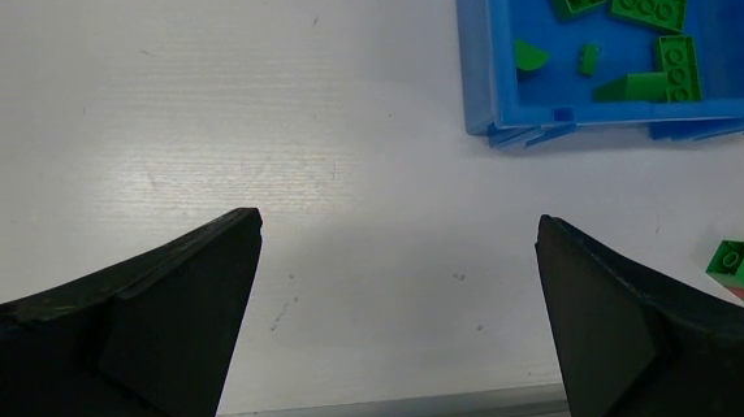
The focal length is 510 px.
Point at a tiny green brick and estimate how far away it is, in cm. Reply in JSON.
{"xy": [637, 87], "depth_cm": 35.5}
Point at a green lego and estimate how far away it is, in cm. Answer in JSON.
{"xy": [643, 3], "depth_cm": 40.6}
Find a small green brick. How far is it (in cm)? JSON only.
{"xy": [738, 265], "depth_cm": 38.2}
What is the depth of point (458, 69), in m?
0.384
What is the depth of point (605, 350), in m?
0.096
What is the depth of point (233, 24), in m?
0.359
